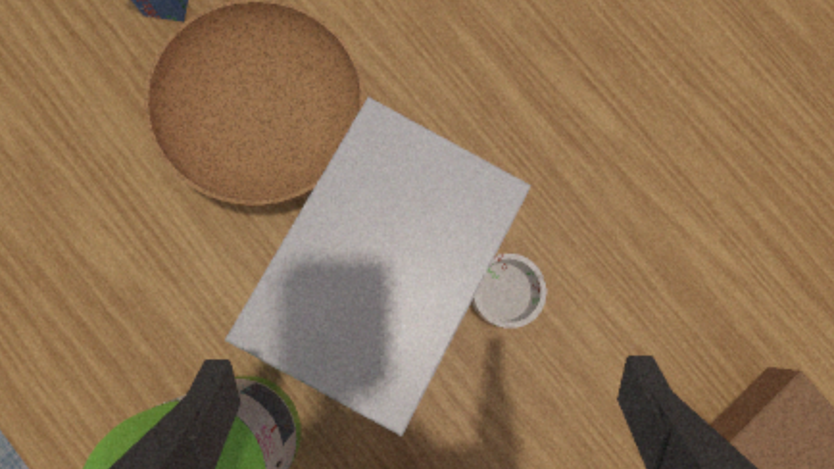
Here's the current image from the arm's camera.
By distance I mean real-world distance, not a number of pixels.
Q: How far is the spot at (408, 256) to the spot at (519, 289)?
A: 106 mm
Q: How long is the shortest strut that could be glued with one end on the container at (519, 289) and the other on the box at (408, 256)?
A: 5 mm
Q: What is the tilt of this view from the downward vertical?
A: 10°
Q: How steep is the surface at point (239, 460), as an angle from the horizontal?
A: 62°
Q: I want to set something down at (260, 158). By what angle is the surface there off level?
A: 0°
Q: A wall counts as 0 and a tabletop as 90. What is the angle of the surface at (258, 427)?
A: 0°
